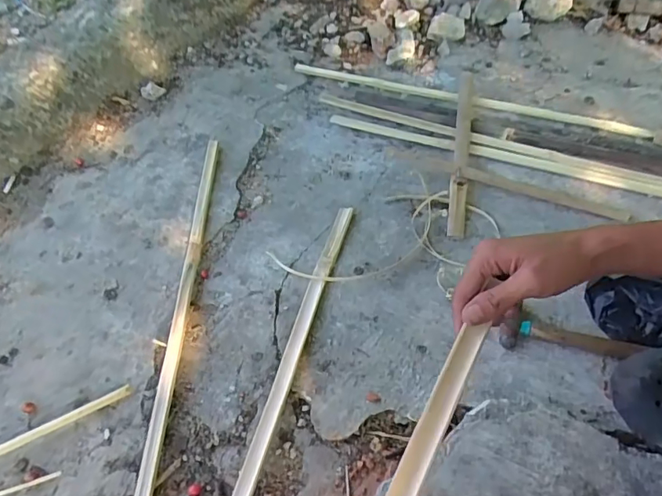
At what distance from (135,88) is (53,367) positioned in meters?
0.653

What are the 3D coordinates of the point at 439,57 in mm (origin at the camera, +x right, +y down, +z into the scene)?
(240, -415, 1120)

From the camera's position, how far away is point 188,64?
1.221 meters

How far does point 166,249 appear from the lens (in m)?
0.871

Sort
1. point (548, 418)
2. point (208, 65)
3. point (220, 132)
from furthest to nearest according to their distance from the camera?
point (208, 65), point (220, 132), point (548, 418)

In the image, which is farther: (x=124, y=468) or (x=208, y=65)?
(x=208, y=65)

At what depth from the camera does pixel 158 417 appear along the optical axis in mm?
698

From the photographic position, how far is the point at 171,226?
2.960ft

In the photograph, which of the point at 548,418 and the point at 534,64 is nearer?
the point at 548,418

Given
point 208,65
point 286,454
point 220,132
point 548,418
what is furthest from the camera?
point 208,65

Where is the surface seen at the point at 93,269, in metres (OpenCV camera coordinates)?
(-0.387, 0.037, 0.861)

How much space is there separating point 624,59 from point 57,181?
1180 millimetres

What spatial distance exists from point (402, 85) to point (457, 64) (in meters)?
0.156

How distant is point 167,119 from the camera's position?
3.599 feet

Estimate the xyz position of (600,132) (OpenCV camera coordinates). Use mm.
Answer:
(494, -212, 913)

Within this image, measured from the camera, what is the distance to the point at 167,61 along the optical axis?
47.65 inches

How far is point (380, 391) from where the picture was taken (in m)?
0.664

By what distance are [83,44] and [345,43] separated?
56.2cm

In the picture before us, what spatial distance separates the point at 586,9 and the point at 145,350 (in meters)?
1.183

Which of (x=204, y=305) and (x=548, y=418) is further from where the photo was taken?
(x=204, y=305)

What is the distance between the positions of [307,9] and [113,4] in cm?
45.7

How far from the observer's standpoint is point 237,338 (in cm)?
75.2

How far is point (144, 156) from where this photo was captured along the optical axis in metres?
1.035
